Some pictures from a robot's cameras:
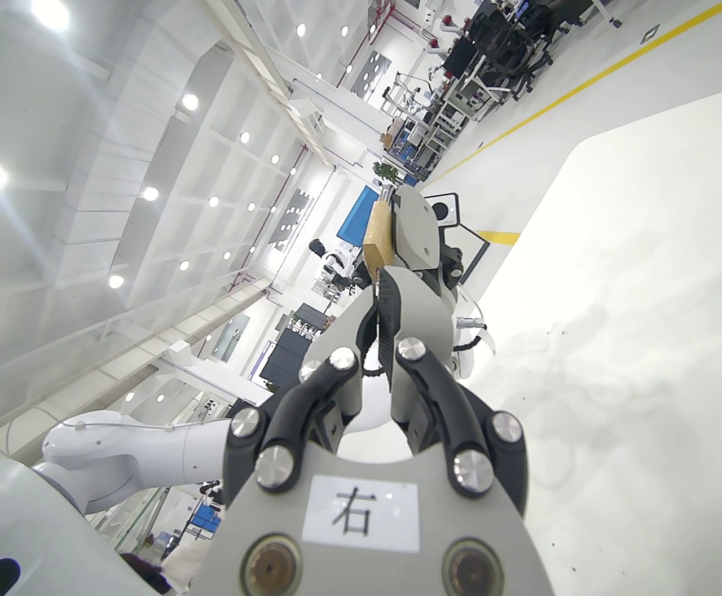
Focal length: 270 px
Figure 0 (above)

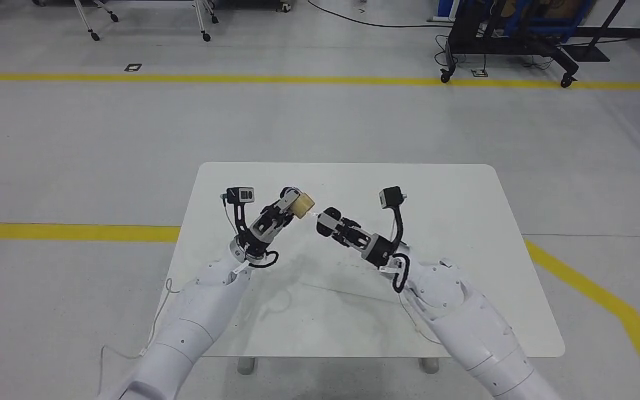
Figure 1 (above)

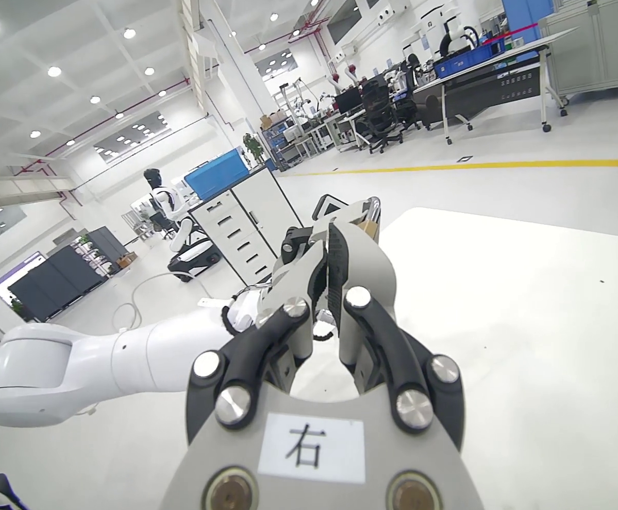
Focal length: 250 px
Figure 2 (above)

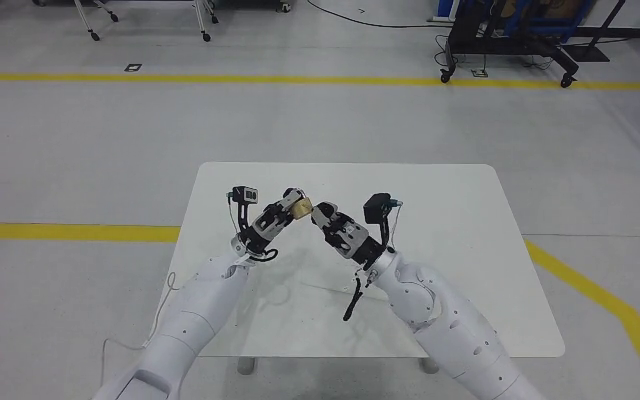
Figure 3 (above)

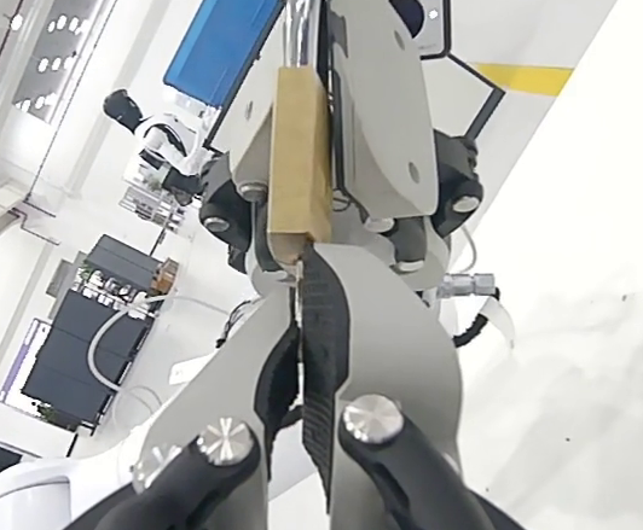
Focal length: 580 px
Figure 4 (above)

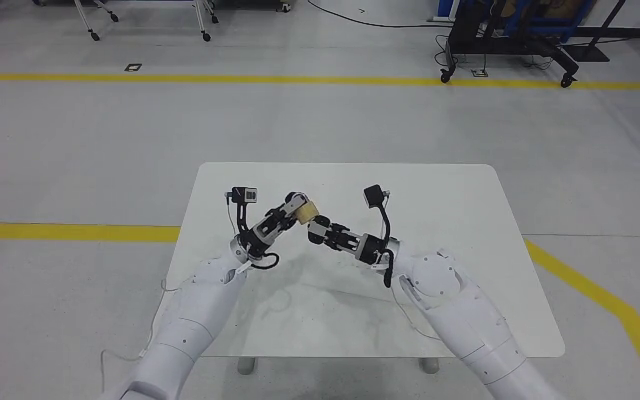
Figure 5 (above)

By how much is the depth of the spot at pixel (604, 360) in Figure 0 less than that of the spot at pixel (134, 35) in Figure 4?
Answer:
260.4 inches
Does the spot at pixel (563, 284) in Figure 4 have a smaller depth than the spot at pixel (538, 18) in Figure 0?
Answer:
Yes
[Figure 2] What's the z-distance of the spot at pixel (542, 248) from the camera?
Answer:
Around 13.9 inches
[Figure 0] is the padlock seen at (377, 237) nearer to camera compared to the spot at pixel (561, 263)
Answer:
Yes
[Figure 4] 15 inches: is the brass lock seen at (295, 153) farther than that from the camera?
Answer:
No
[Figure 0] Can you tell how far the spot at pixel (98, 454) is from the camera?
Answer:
Around 14.3 inches
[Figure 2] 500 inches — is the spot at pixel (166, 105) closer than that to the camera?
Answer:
Yes
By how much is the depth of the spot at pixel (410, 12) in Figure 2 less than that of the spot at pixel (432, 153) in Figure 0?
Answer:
77.2 inches
